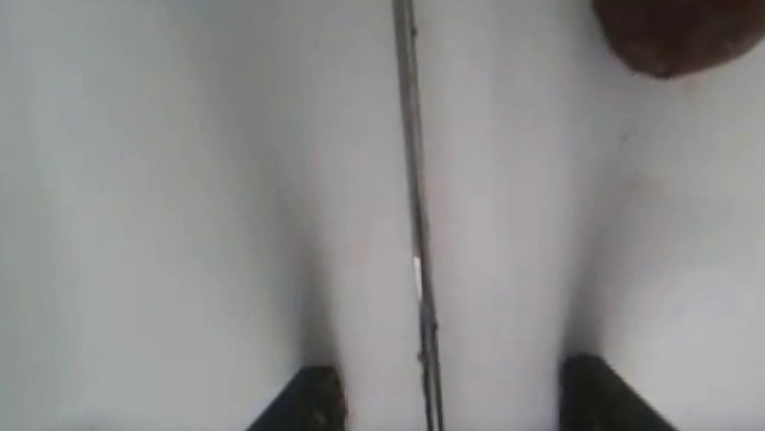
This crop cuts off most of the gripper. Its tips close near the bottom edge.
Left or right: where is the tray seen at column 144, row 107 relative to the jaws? Left.
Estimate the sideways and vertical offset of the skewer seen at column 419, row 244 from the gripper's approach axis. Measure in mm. Left by 5 millimetres, up by 27 millimetres.
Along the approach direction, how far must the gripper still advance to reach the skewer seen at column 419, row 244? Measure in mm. 8 millimetres.
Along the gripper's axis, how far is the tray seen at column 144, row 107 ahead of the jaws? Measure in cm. 1.2 centimetres.
